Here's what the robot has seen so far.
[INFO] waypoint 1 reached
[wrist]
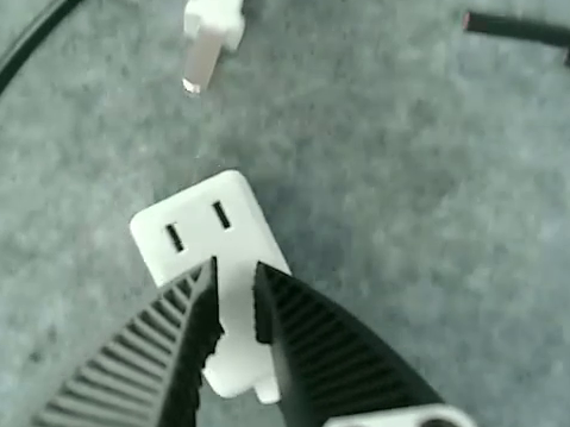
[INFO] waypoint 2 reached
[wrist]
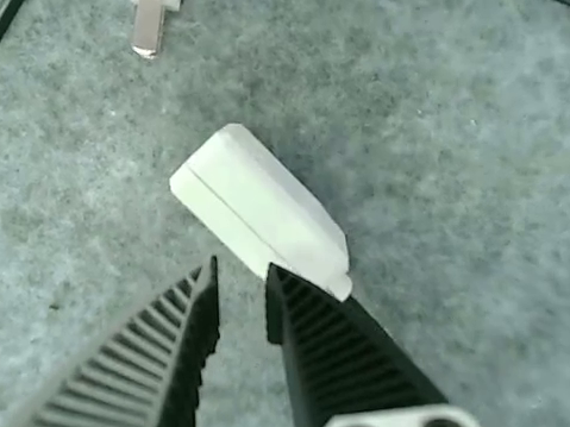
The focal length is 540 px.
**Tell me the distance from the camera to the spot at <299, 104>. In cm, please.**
13.7 centimetres, roughly.

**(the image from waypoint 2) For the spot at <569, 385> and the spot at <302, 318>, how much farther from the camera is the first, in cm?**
Roughly 4.7 centimetres farther from the camera.

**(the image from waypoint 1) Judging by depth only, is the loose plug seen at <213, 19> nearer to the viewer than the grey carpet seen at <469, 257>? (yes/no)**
yes

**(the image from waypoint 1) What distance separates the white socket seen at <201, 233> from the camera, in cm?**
Maybe 11.6 centimetres.

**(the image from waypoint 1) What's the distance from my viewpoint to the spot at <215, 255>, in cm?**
About 11.6 centimetres.

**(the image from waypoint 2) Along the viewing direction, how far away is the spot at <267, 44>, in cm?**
Close to 13.5 centimetres.

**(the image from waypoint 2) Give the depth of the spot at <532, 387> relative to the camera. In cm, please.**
Its depth is about 14.8 centimetres.

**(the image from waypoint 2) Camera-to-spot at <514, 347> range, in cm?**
It's 14.7 centimetres away.

